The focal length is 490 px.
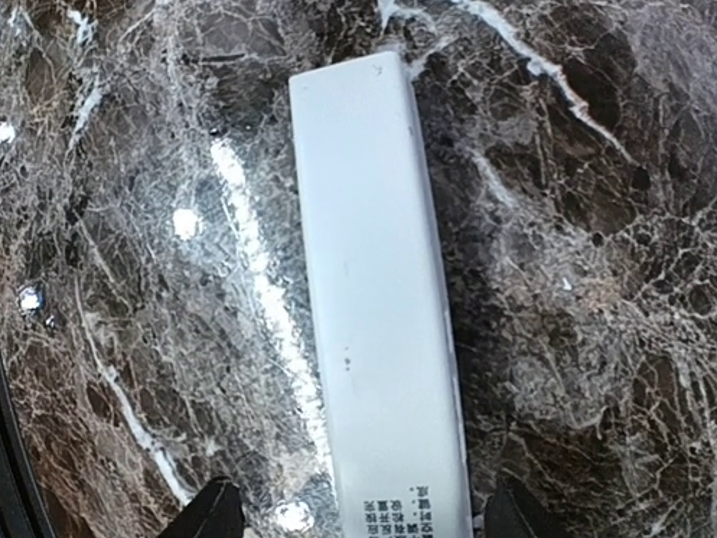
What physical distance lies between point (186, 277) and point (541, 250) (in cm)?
10.5

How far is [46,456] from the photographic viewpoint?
0.535ft

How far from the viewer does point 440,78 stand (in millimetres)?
131

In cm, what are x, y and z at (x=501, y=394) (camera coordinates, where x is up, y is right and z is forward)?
(-3.2, 3.7, 12.1)

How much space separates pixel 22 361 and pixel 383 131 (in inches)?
6.75

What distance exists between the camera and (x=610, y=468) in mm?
111

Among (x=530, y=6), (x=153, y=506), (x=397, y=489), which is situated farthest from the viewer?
(x=153, y=506)

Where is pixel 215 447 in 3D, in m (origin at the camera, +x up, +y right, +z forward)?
(-0.055, -0.044, 0.142)

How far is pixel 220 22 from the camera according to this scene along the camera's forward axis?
15.4cm

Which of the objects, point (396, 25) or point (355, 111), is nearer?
point (355, 111)

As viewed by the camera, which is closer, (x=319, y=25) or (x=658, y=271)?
(x=658, y=271)

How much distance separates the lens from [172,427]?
0.15 m

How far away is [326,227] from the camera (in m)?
0.11

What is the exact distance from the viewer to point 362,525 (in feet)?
0.33

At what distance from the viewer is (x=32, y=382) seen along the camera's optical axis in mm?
167

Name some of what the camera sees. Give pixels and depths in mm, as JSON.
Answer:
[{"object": "printed label", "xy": [400, 532], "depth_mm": 99}]

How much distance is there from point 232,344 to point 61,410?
0.280ft

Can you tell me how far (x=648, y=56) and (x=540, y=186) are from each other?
0.05 metres
